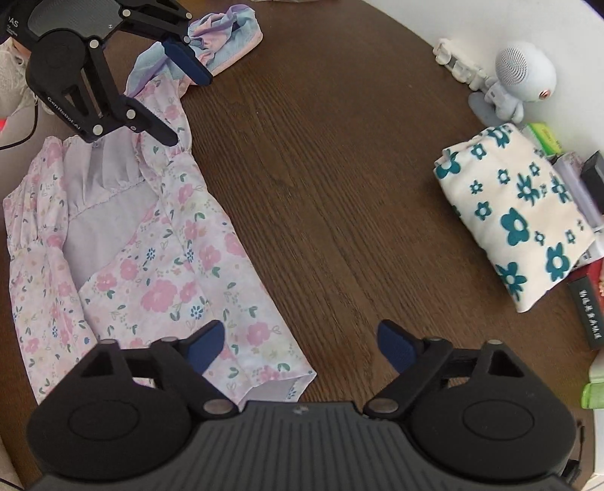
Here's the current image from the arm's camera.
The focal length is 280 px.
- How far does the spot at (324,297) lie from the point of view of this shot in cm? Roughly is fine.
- ~20cm
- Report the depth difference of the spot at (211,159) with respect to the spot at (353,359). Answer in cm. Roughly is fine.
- ~5cm
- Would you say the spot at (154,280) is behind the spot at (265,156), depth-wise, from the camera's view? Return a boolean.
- False
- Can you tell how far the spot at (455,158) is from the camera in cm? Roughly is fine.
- ~19cm
